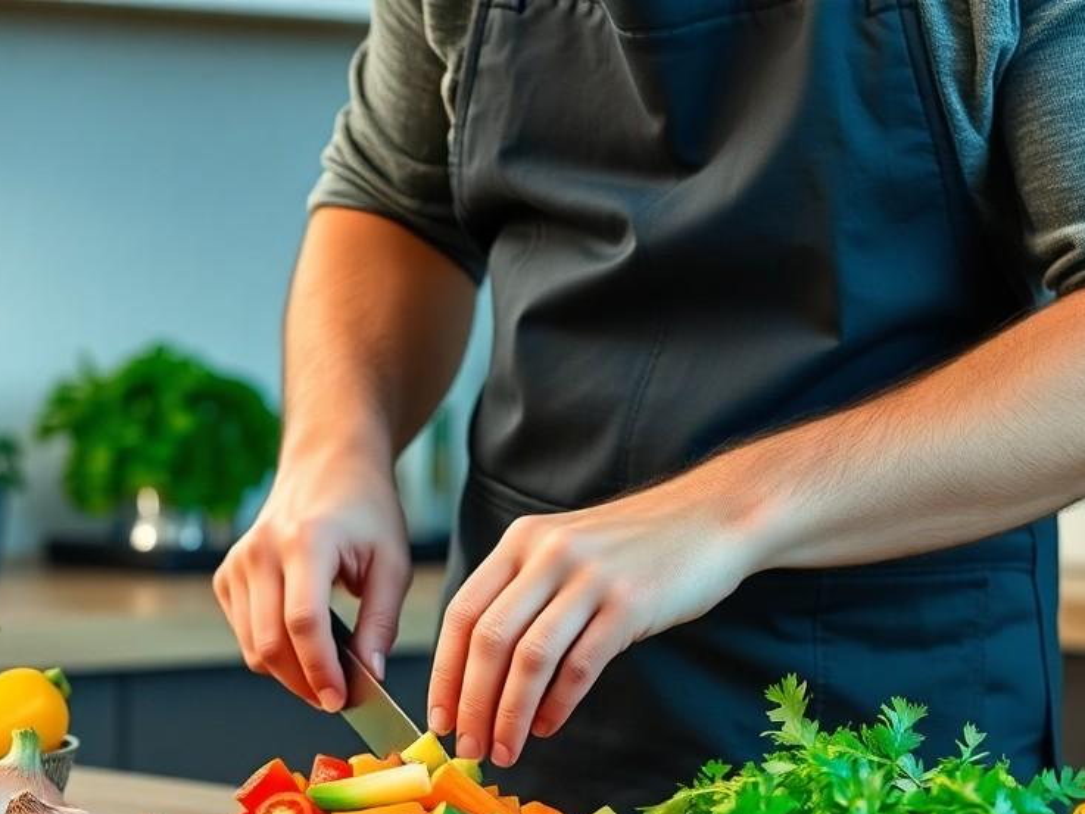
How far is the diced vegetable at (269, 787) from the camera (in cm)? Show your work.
Endpoints: (236, 801), (300, 776)
True size ≈ 3.4 cm
Size in the image = √((300 − 236)² + (801 − 776)²) = 69 px
Focal length ≈ 2660 px
Depth = focal length × true size ÷ size in the image = 2660 × 3.4 ÷ 69 = 131.1 cm
